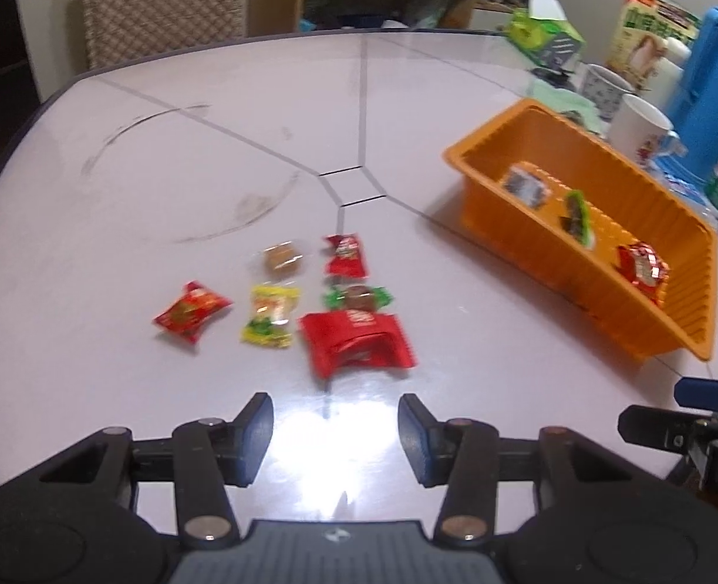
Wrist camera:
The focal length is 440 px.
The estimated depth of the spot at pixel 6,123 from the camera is sixty inches.
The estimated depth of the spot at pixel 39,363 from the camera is ten inches.
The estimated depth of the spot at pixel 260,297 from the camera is twelve inches.
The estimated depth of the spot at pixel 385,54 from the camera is twenty-three inches.
